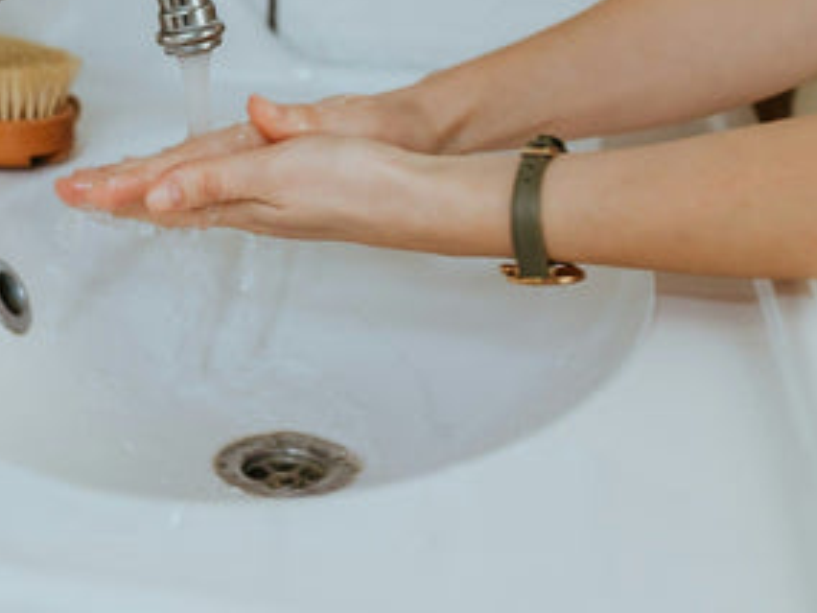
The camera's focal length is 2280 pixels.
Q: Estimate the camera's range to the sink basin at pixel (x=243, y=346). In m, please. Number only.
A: 1.218
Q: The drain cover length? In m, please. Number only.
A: 0.072
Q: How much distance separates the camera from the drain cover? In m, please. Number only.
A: 1.126
